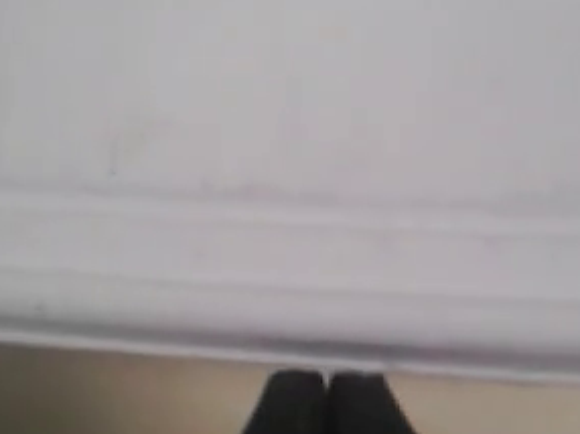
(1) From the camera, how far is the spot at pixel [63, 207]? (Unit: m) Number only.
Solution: 0.163
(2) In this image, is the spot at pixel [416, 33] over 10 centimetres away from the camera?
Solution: Yes
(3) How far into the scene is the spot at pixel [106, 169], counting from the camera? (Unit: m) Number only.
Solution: 0.163
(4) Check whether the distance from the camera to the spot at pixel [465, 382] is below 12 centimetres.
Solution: No
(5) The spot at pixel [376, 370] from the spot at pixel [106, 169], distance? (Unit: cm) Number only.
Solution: 5.4
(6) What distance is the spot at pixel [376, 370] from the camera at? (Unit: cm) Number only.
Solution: 15.1
